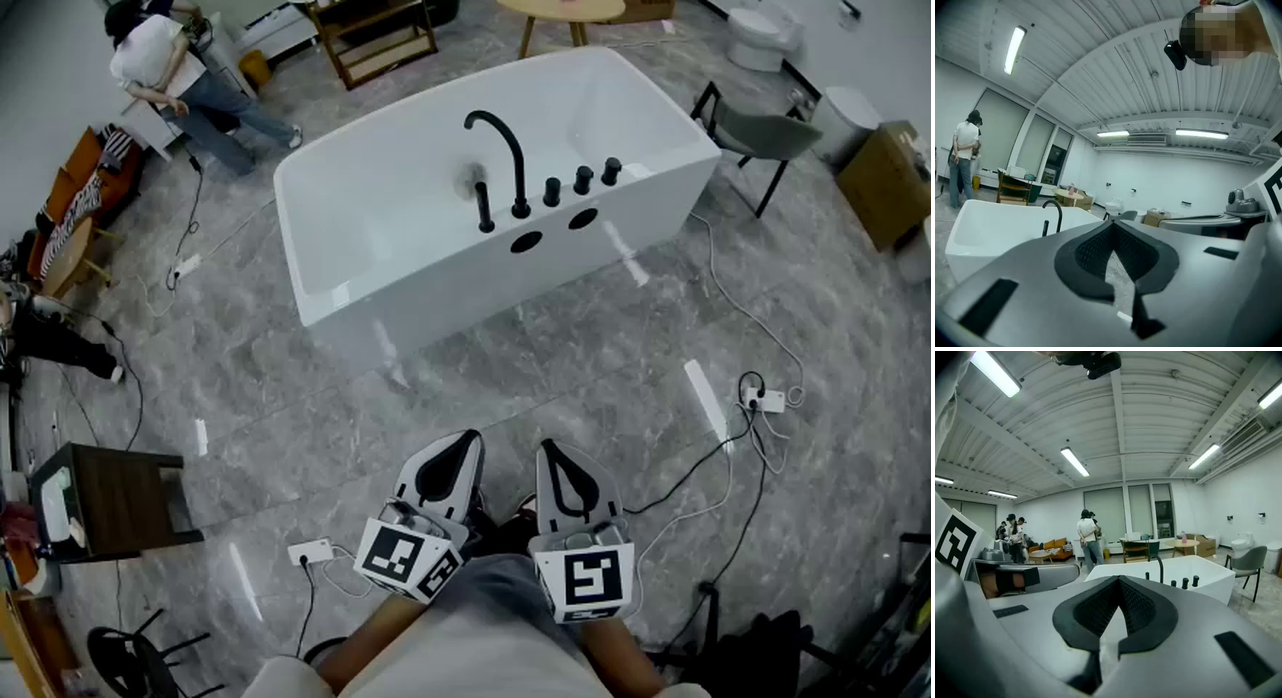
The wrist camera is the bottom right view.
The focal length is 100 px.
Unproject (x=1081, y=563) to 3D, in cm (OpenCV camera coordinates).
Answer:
(-76.1, 107.4, 267.7)

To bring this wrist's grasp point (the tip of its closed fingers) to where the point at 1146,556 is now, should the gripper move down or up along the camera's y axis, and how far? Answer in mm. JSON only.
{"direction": "down", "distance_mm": 812}

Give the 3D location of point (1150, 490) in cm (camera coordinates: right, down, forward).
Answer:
(144.0, -116.8, 323.4)

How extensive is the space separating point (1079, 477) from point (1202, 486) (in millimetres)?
4504

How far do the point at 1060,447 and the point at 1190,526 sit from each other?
4.35 metres

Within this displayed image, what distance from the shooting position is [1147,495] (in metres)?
3.36

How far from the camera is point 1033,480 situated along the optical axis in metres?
2.87

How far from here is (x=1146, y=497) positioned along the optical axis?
132.38 inches

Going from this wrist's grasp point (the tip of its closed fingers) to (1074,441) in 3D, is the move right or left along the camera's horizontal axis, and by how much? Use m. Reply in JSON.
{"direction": "left", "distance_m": 0.700}

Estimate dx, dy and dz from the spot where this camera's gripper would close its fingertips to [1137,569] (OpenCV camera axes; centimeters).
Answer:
(36.0, 52.5, 109.7)

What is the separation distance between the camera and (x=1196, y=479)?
284.3 cm

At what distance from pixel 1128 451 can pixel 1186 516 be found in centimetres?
280.5

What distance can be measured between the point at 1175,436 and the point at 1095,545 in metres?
2.83

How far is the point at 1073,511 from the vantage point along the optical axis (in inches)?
143.53

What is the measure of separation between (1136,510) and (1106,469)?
1.66 metres

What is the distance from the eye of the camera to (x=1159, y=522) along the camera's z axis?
3335 mm

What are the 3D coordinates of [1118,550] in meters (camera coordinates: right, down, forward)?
(0.329, 0.879, 3.453)

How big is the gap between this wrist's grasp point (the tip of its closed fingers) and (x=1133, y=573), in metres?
1.27

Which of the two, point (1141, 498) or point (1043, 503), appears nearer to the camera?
point (1141, 498)

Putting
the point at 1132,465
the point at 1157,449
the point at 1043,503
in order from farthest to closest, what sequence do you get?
the point at 1043,503, the point at 1132,465, the point at 1157,449

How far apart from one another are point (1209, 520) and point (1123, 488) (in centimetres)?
342.1

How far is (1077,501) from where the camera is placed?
3.63 m

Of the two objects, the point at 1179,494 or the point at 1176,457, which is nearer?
the point at 1176,457

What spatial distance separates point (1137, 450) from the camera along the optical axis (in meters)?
1.97

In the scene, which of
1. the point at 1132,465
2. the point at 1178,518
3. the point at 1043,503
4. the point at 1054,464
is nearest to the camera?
the point at 1054,464

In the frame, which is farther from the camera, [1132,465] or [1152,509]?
[1152,509]

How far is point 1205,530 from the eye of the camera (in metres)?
2.75
